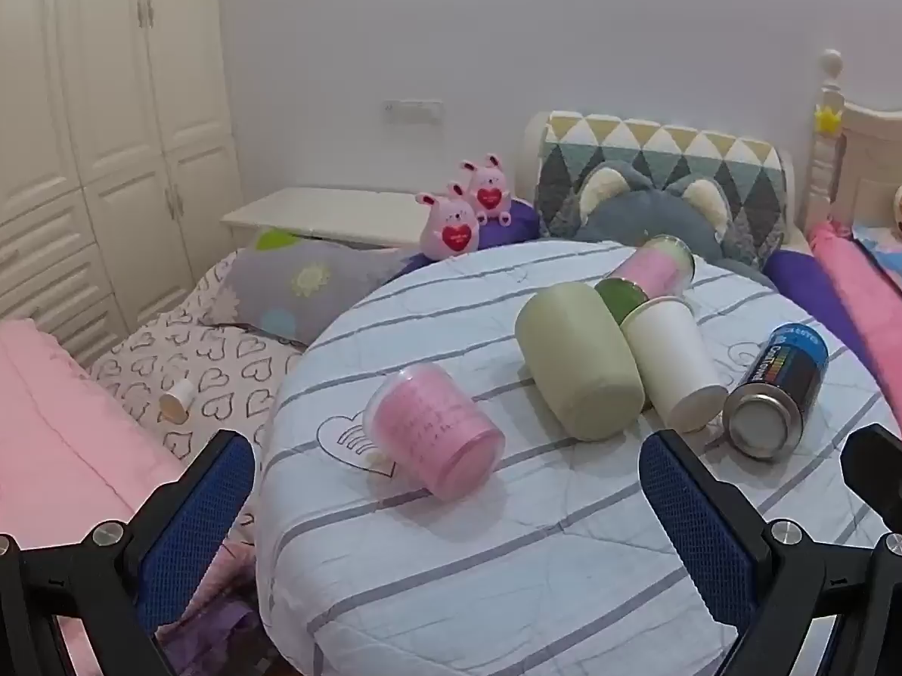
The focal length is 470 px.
Could you work out the distance between the pink cup seen at column 422, row 421 and the white paper cup seen at column 682, row 383? A rough figure will do. 179 mm.
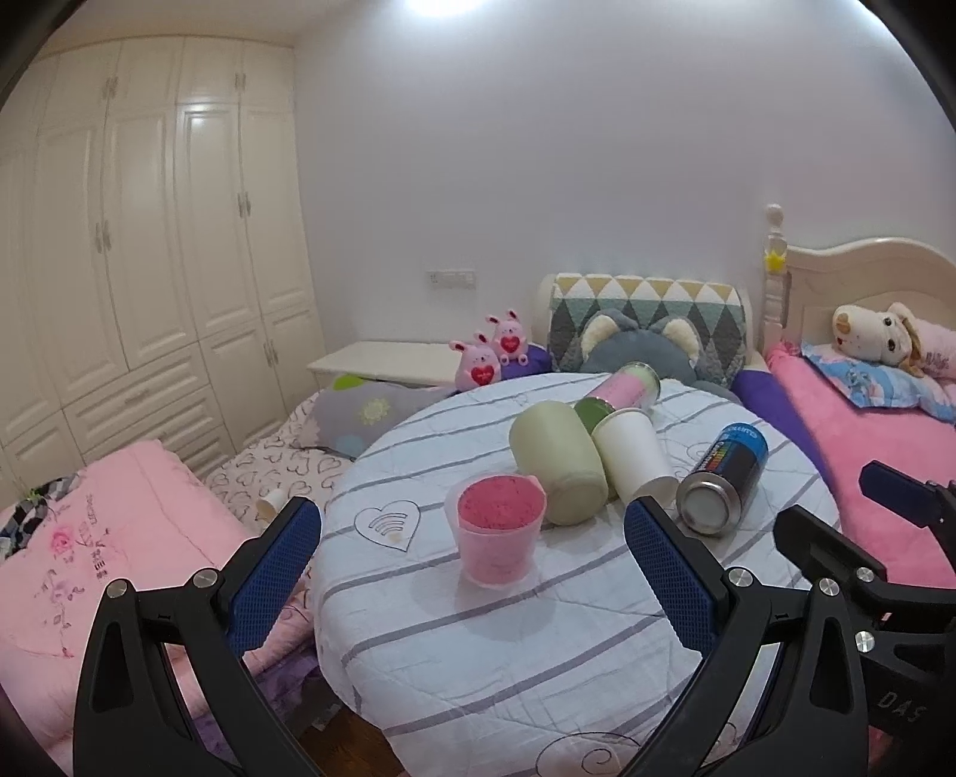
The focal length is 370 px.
Could you work out the distance between the pink cup seen at column 493, row 513 and the striped cloth seen at column 476, row 681? A rough figure will do. 118 mm.
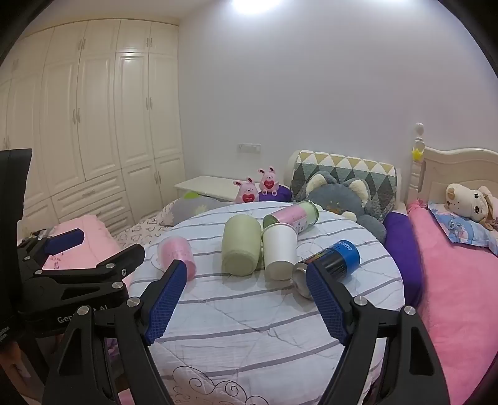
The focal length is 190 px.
Could you work out the distance between the white paper cup seen at column 279, row 236 and the pink cup seen at column 173, row 248? A rough figure will do. 190 mm.
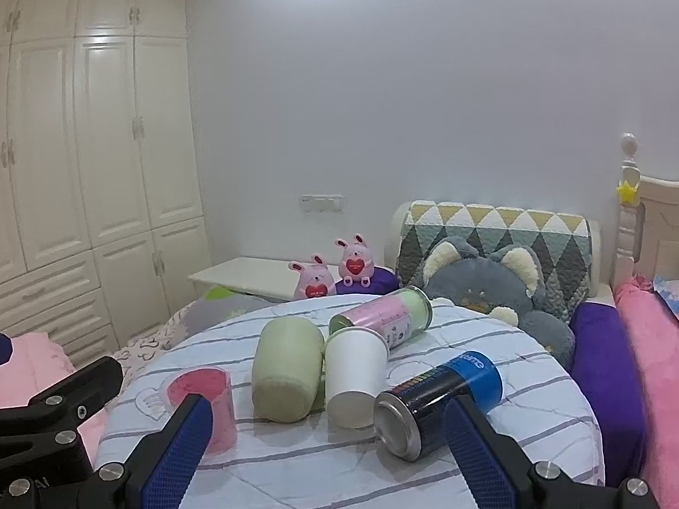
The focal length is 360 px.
Could you work out the distance between the pink cup seen at column 212, row 384 and the white paper cup seen at column 356, row 353? A rough figure will do. 143 mm.
